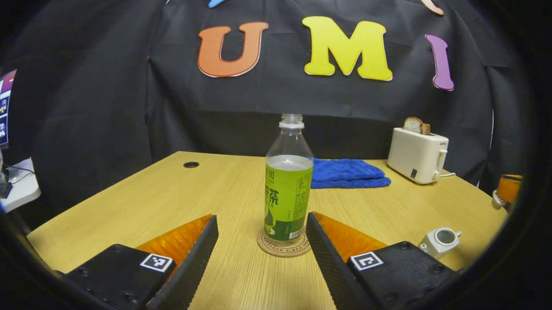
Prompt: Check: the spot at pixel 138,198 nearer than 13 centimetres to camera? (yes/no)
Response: No

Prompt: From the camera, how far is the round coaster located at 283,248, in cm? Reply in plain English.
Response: 22.2 centimetres or so.

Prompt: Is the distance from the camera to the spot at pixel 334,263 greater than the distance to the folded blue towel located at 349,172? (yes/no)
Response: No

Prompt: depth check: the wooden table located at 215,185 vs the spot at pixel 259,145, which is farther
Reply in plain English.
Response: The spot at pixel 259,145 is more distant.

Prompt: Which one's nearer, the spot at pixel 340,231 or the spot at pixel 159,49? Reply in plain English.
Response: The spot at pixel 340,231 is the nearer one.

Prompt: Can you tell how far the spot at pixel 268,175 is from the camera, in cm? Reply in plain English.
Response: Estimated at 20.3 centimetres.

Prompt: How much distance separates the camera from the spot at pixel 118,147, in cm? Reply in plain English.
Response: Its depth is about 53.7 centimetres.

